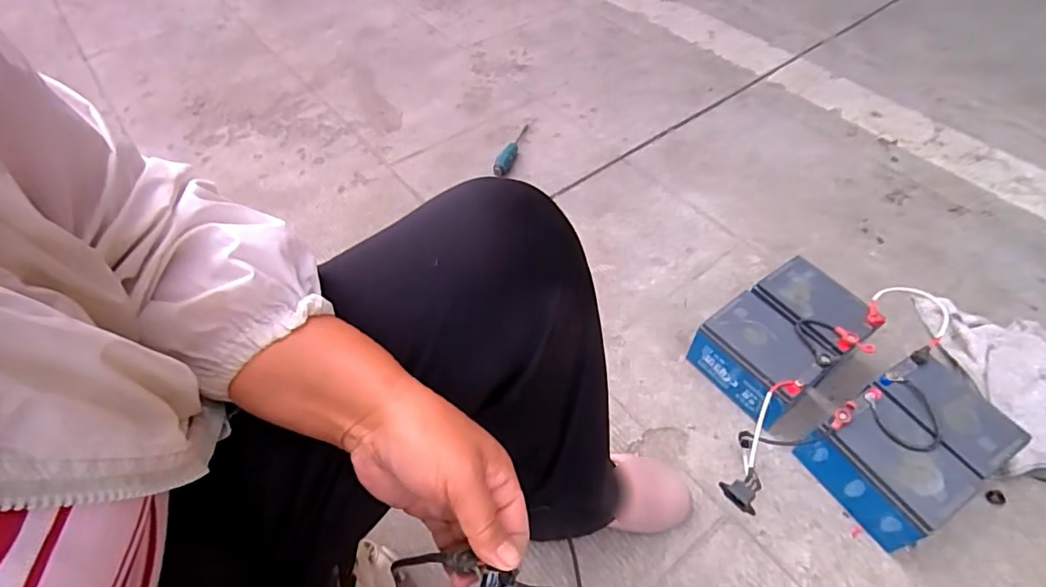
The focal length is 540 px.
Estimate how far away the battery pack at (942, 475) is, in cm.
68.1
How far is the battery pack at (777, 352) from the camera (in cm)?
77.8
